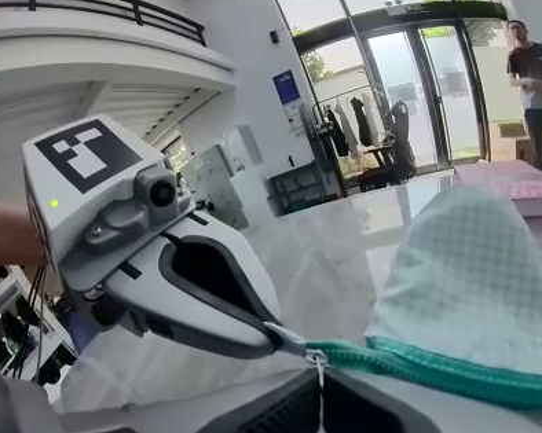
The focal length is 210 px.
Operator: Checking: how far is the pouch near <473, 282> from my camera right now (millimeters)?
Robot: 102
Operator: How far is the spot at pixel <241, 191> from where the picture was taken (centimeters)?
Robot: 332.0
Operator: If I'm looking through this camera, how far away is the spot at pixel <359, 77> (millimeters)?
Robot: 2774
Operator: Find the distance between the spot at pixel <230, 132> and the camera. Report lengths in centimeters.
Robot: 320.4
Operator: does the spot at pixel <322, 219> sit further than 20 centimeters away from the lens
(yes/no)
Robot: Yes.
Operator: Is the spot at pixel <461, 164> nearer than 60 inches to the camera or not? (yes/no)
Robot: No.
